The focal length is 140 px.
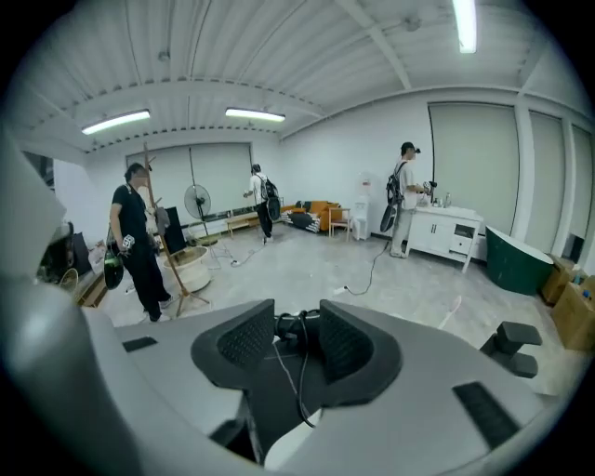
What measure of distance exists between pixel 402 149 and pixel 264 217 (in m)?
2.573

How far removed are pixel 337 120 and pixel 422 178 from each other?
2.163 m

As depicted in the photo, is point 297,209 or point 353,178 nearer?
point 353,178

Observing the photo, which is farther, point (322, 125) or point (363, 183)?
point (322, 125)

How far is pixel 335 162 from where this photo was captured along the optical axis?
9.770 ft

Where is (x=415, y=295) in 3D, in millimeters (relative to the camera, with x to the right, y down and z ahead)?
(1190, 629, 1143)

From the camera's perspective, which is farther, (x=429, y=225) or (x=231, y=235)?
(x=231, y=235)

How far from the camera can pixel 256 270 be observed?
1.957 metres

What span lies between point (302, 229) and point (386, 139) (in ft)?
8.760

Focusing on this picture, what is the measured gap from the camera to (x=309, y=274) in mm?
1763

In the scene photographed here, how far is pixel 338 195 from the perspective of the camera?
316.2 centimetres

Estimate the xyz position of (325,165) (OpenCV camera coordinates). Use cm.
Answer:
(63.6, -168.7, 319.0)

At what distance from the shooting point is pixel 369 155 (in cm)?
237.0

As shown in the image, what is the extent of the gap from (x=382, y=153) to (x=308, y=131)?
2.088 m

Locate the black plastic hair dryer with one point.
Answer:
[284,325]

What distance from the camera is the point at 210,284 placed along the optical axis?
164.2 centimetres

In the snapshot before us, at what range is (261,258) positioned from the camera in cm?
226.5

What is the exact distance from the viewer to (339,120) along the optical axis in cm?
253.1
